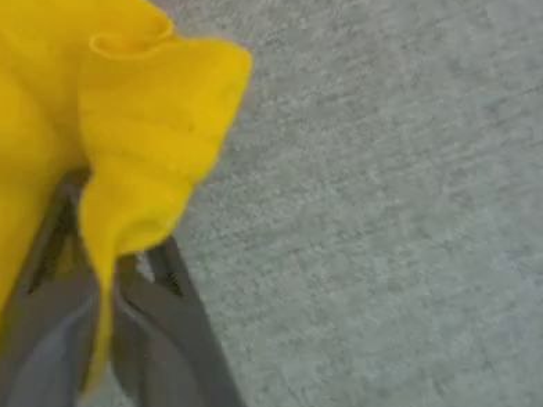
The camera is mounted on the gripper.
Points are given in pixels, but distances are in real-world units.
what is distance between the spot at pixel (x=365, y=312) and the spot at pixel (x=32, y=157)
0.056 m
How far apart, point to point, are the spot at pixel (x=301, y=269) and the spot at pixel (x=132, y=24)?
0.045 m
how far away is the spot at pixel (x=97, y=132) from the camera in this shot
0.088 m
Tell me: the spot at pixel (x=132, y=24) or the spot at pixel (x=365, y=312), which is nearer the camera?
The spot at pixel (x=132, y=24)
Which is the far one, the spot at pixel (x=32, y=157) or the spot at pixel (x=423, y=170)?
The spot at pixel (x=423, y=170)
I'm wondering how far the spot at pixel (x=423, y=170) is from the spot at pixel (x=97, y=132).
0.050 m
